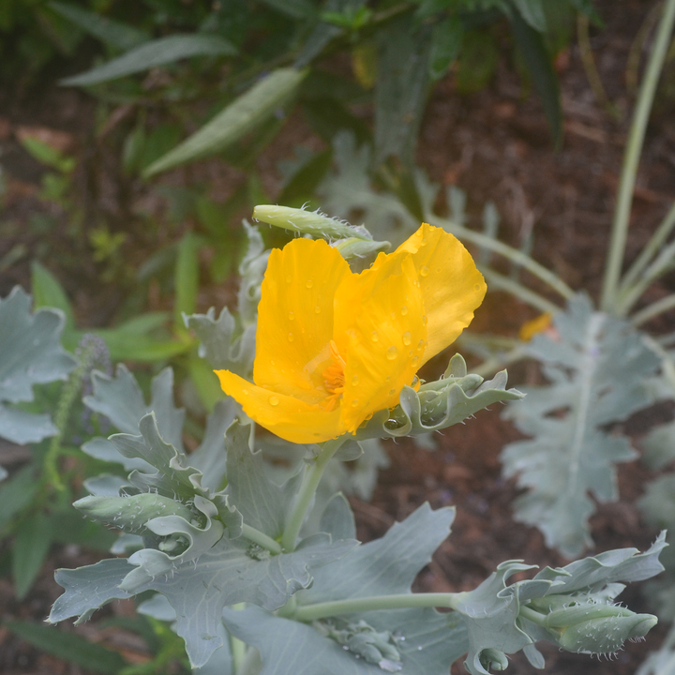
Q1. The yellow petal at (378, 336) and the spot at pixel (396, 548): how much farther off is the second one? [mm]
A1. 73

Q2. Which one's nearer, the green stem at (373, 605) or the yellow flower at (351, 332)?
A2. yellow flower

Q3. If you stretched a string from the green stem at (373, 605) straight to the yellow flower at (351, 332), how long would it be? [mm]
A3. 80

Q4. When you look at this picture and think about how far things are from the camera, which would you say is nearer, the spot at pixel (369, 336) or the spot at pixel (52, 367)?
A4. spot at pixel (369, 336)

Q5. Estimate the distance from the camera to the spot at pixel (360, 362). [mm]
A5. 185

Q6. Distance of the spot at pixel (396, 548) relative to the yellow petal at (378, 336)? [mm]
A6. 94

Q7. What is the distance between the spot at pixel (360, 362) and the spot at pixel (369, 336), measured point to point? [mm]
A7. 6

